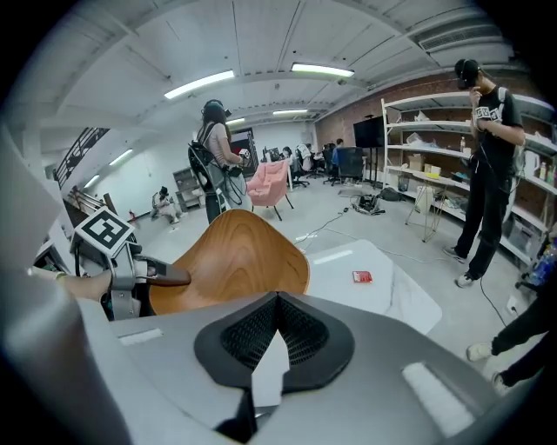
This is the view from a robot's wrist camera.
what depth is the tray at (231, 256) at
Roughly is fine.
27 centimeters
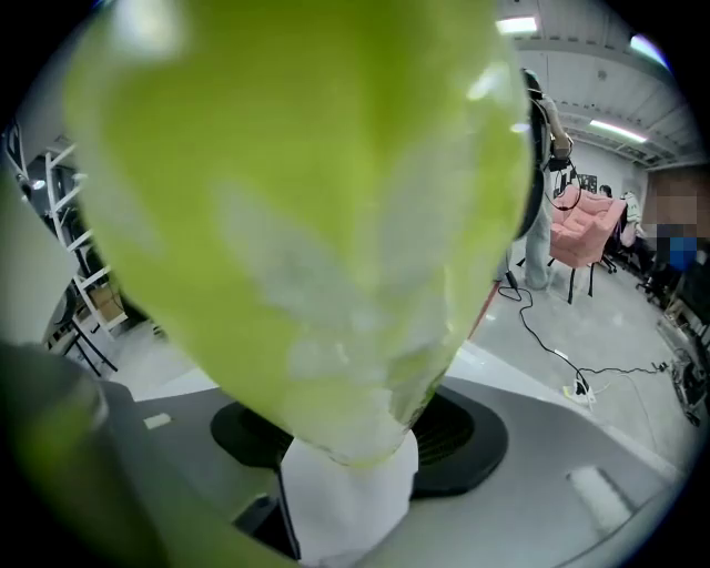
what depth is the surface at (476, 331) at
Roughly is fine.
70 centimeters
